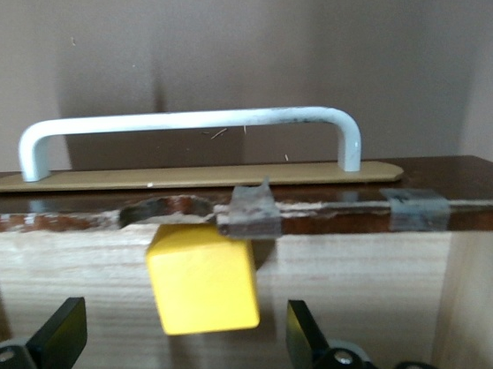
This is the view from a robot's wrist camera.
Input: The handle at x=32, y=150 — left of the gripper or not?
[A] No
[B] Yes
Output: [B]
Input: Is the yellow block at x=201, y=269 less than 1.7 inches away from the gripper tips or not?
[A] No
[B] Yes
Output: [B]
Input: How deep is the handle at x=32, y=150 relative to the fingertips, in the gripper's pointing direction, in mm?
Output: 17 millimetres
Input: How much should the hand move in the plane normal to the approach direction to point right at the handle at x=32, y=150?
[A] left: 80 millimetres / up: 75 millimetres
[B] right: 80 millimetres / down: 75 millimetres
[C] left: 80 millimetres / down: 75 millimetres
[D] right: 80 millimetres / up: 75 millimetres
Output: [A]
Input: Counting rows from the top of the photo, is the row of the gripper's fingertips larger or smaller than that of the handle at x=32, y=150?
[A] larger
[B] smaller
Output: [A]
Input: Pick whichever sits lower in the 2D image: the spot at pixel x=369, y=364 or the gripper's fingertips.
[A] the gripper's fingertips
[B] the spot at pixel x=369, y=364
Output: [B]
